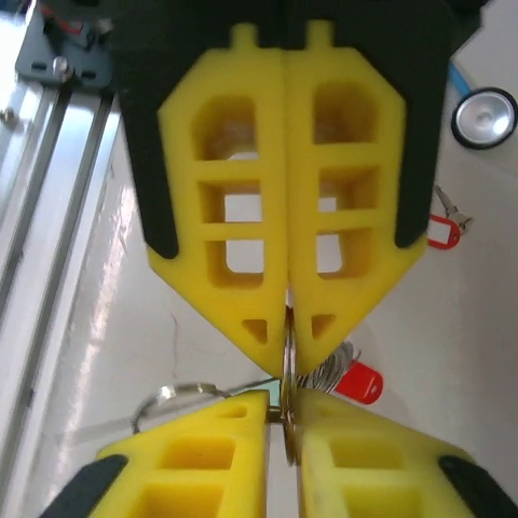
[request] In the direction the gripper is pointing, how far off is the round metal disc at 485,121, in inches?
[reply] approx. 10.2 in
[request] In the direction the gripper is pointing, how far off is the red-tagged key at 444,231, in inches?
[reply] approx. 8.2 in
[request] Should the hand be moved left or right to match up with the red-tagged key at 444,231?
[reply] right
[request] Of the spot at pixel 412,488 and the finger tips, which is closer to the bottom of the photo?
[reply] the spot at pixel 412,488
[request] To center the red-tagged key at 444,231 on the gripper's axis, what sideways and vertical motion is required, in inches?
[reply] 4.5 in right / 1.8 in down
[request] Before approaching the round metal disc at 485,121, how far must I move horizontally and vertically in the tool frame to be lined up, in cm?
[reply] 15.1 cm right / 2.3 cm up
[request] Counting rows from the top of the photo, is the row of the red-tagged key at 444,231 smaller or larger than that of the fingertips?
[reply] smaller
